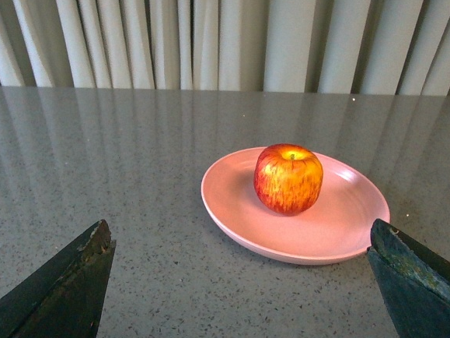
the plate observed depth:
34 cm
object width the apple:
7 cm
